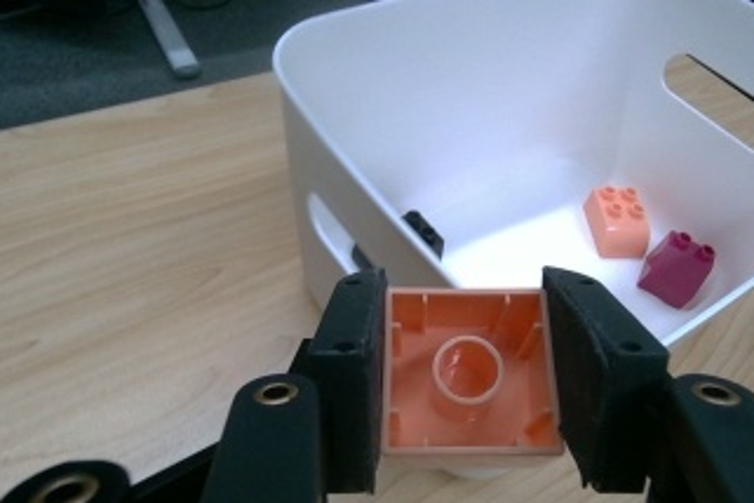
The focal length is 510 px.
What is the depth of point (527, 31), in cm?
28.8
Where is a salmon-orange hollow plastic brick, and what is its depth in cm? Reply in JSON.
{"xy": [616, 210], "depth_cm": 34.2}
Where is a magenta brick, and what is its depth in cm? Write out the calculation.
Position in the image: (677, 264)
Endpoints: (658, 297), (692, 241)
Size in the image = √((692 - 658)² + (297 - 241)²) = 66 px
Actual size ≈ 4.1 cm
Depth = focal length · actual size / size in the image = 510 · 4.1 / 66 = 31.7 cm
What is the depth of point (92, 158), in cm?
34.2
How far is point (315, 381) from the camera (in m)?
0.075
